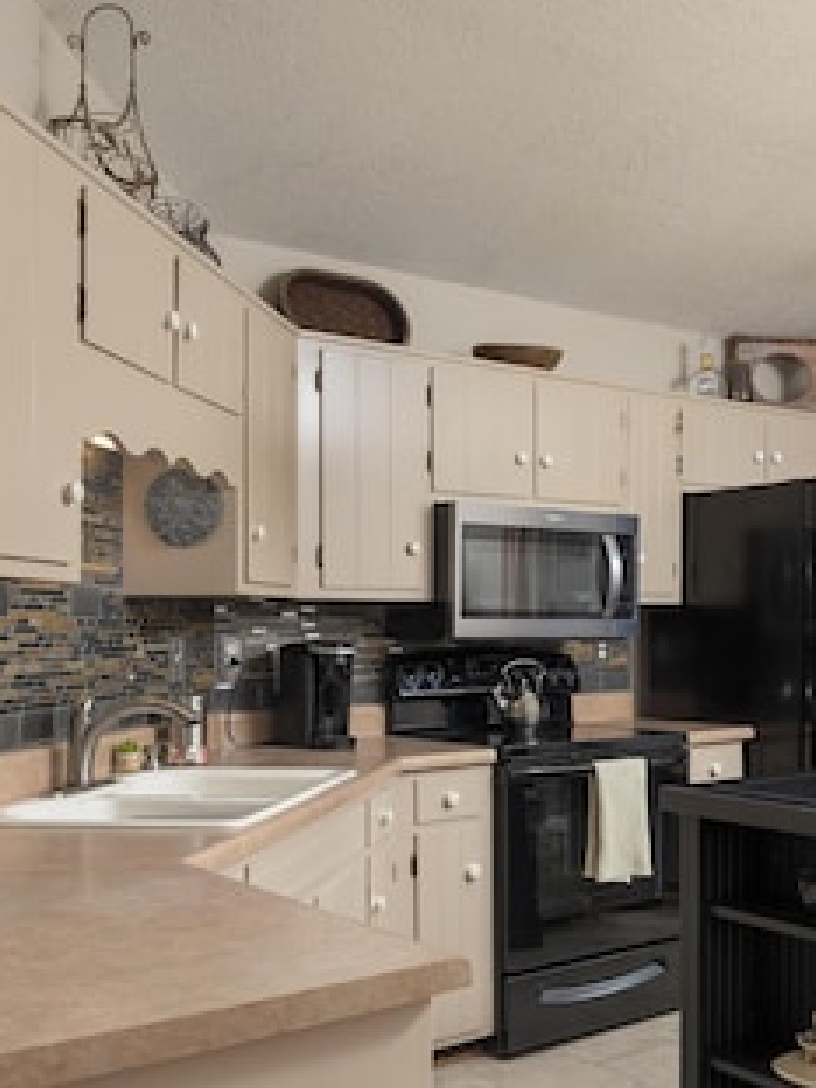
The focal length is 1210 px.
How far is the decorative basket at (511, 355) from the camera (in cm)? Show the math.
Edges: (471, 348), (562, 362)
Actual span: about 30.9 cm
Span in pixels = sqrt((562 - 471)^2 + (362 - 348)^2) = 92 px
Depth = focal length * actual span / span in pixels = 1210 * 30.9 / 92 = 406.4 cm
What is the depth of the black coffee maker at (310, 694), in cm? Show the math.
Edges: (314, 640), (314, 747)
Actual span: about 31.7 cm
Span in pixels = 747 - 640 = 107 px
Depth = focal length * actual span / span in pixels = 1210 * 31.7 / 107 = 358.5 cm
